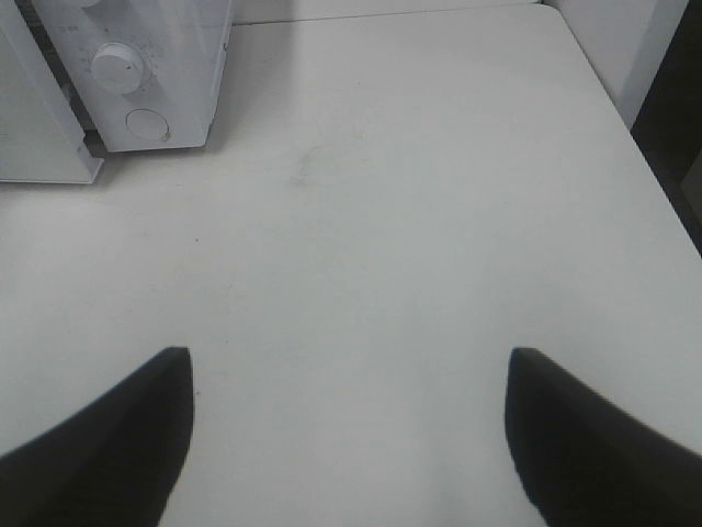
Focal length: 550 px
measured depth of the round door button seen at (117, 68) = 433 mm
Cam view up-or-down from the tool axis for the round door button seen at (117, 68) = up
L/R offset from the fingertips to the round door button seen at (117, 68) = 175 mm left
